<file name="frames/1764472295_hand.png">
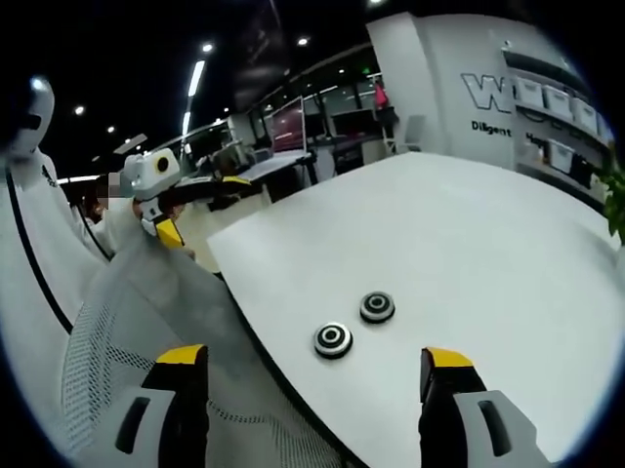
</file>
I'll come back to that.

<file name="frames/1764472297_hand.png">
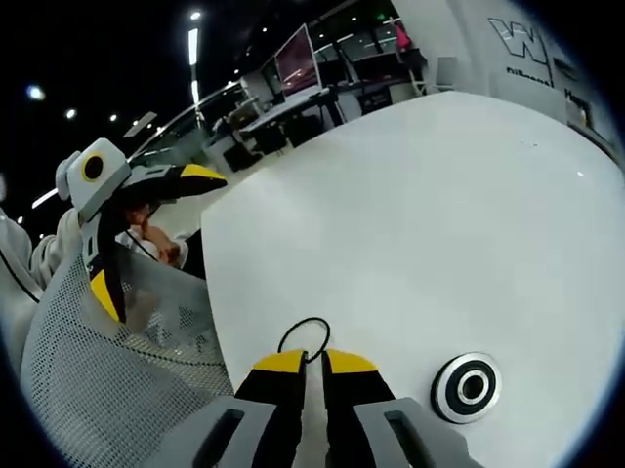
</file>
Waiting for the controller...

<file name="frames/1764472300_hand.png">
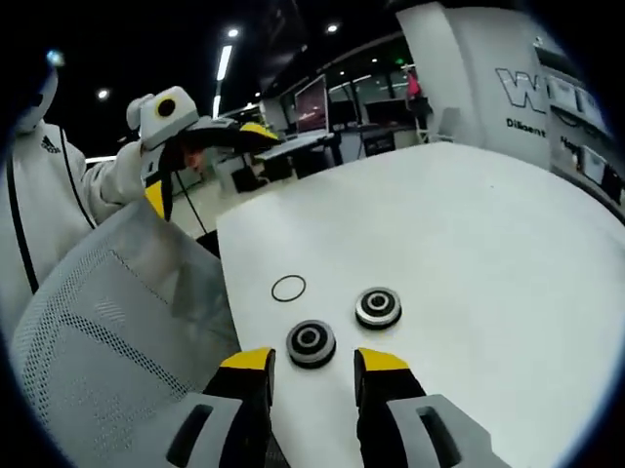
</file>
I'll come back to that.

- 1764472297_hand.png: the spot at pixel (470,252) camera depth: 13.7 centimetres
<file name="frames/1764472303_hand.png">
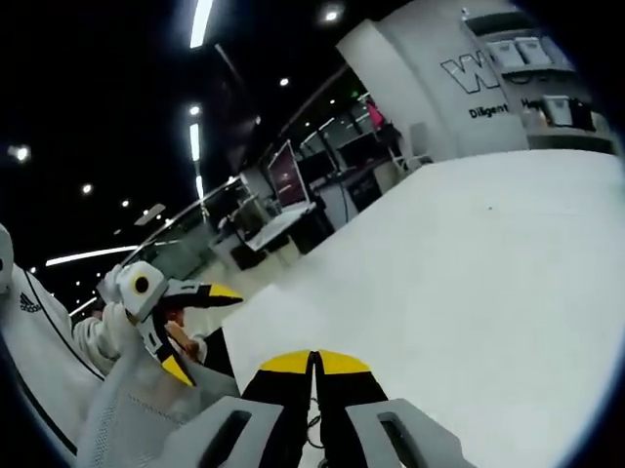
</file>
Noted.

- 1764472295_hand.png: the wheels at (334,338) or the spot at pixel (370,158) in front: The wheels at (334,338)
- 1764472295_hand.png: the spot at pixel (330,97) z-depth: 325.1 centimetres
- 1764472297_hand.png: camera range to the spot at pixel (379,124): 42.1 centimetres
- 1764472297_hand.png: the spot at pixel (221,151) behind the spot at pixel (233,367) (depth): 312.5 centimetres
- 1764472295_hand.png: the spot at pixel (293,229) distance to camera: 48.5 centimetres
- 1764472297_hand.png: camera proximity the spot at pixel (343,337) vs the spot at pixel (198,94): The spot at pixel (343,337)
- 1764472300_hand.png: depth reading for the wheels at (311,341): 15.8 centimetres
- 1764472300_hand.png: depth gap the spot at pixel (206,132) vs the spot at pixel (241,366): 11.3 centimetres
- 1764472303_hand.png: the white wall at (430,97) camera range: 152.9 centimetres
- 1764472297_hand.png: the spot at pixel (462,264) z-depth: 13.4 centimetres
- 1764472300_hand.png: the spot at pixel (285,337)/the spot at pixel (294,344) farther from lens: The spot at pixel (285,337)
